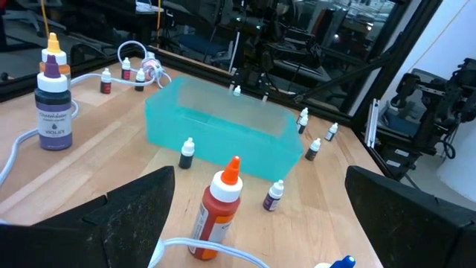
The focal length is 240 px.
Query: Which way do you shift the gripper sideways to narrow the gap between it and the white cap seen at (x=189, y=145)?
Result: left
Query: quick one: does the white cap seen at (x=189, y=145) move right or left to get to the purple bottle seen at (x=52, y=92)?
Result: left
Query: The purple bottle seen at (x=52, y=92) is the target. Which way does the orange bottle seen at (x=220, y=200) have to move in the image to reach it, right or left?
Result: left
